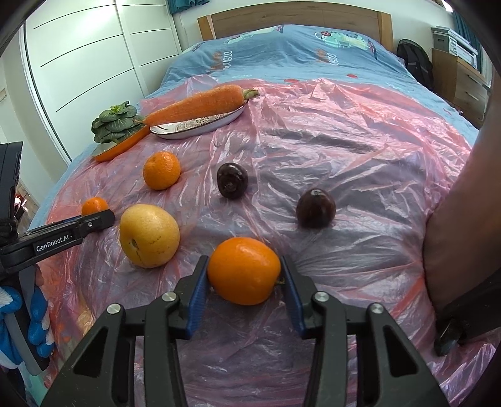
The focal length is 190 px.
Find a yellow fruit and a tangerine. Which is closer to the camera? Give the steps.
Yellow fruit: pixel (148, 231), depth ≈ 11.9 cm
Tangerine: pixel (242, 267), depth ≈ 9.3 cm
Compare the depths: 9.3 < 11.9
Closer to the camera: tangerine
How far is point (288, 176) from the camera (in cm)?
15.7
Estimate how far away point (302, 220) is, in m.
0.130
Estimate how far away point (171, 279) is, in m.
0.127
